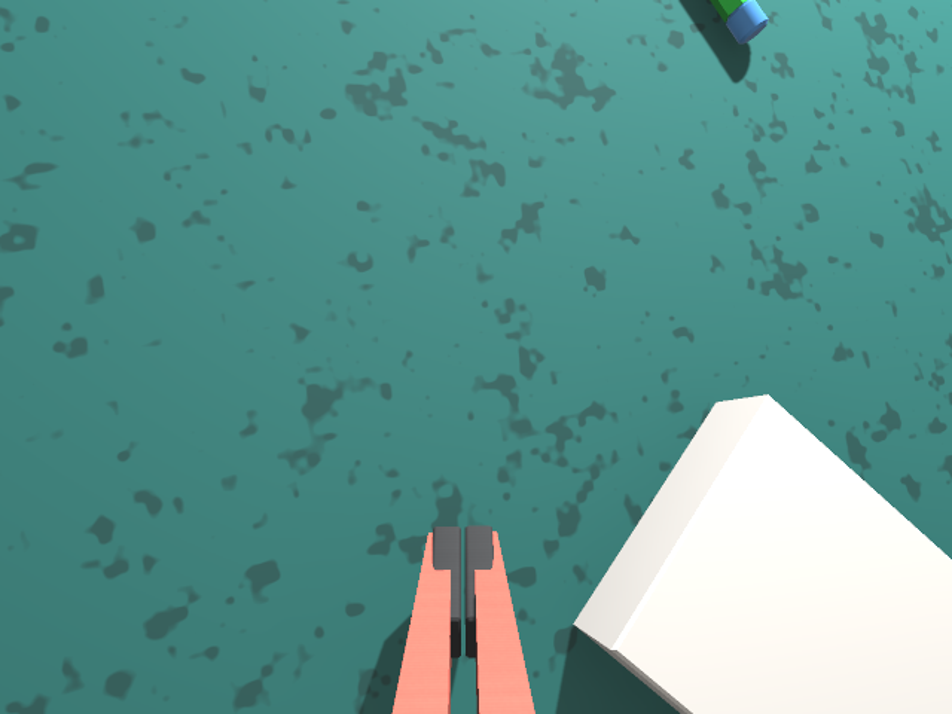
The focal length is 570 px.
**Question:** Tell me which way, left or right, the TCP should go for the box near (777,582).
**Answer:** right

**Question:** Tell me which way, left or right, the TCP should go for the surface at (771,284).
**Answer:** right

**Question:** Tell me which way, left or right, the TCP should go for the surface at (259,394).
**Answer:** left

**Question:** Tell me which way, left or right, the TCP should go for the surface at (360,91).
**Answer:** left

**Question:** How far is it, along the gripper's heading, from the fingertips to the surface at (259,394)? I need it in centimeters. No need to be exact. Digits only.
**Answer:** 2

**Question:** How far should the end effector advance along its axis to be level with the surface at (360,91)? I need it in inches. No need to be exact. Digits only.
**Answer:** 3

